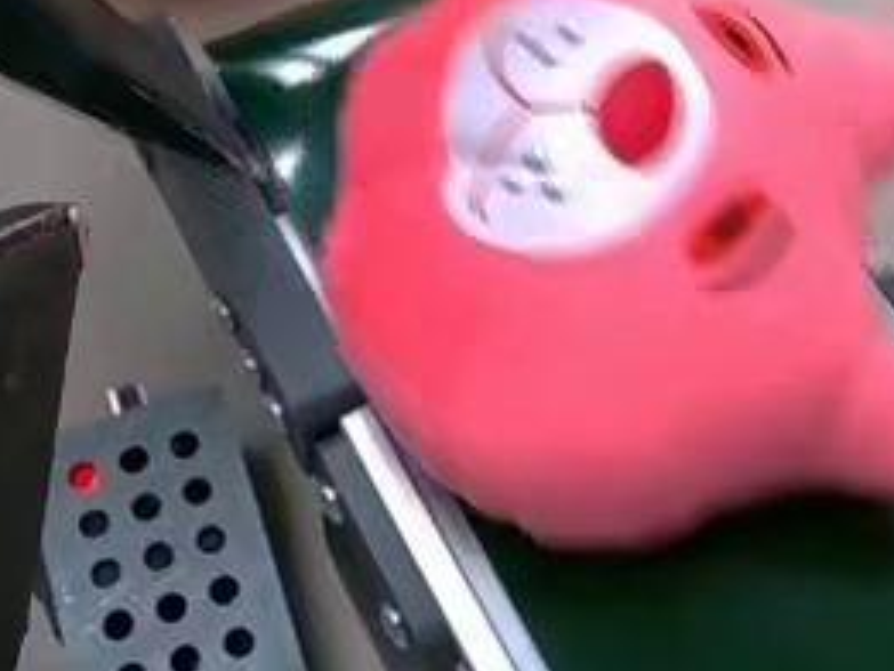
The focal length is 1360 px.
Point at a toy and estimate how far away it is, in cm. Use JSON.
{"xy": [614, 155], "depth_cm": 21.0}
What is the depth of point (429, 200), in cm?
21.5
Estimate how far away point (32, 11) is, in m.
0.216
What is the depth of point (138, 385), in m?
0.284
